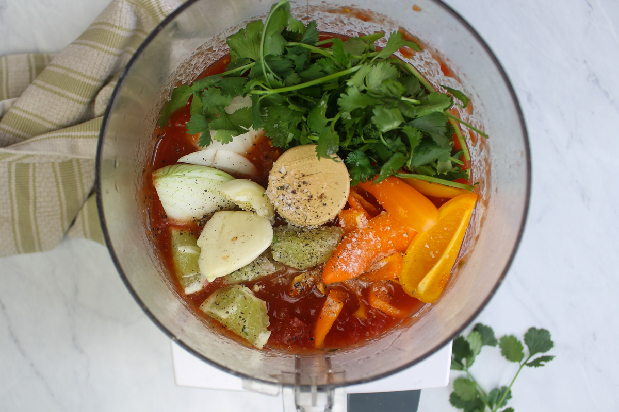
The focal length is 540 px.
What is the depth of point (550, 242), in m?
0.354
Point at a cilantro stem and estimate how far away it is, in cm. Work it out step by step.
Position in the image: (306, 83)
Endpoints: (250, 92), (359, 68)
Size in the image = √((359 - 250)² + (92 - 68)²) = 112 px
Physical size ≈ 5.2 cm
Depth = focal length · physical size / size in the image = 540 · 5.2 / 112 = 25.1 cm
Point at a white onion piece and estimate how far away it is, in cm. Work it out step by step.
Position in the image: (190, 191)
Endpoints: (155, 188), (233, 204)
Size in the image = √((233 - 155)² + (204 - 188)²) = 80 px
Physical size ≈ 4.1 cm
Depth = focal length · physical size / size in the image = 540 · 4.1 / 80 = 27.7 cm
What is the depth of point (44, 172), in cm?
33.8
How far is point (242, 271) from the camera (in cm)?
28.0
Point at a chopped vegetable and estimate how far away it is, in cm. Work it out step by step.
Position in the image: (437, 250)
Endpoints: (412, 296), (469, 193)
Size in the image = √((469 - 412)² + (296 - 193)²) = 118 px
Physical size ≈ 6.0 cm
Depth = focal length · physical size / size in the image = 540 · 6.0 / 118 = 27.5 cm
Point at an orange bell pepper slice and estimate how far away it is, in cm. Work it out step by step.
Position in the image: (366, 247)
Endpoints: (322, 276), (403, 225)
Size in the image = √((403 - 322)² + (276 - 225)²) = 96 px
Physical size ≈ 4.9 cm
Depth = focal length · physical size / size in the image = 540 · 4.9 / 96 = 27.6 cm
